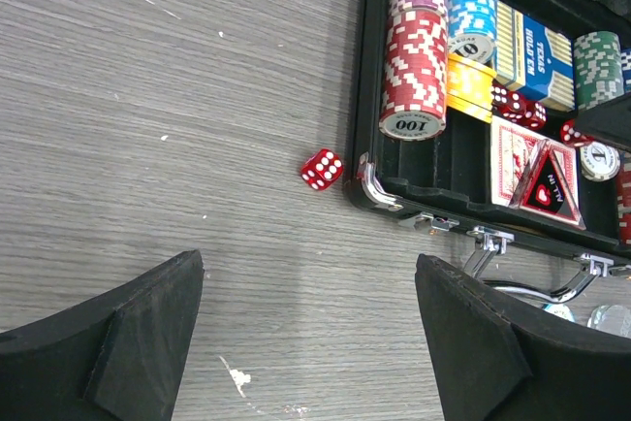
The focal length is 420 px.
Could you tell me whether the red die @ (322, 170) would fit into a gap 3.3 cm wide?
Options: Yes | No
Yes
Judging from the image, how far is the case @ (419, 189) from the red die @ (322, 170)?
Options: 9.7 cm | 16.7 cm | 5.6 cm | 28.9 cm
5.6 cm
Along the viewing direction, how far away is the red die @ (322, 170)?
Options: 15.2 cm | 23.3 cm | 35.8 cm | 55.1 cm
23.3 cm
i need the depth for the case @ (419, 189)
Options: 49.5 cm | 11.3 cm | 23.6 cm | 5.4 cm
23.6 cm
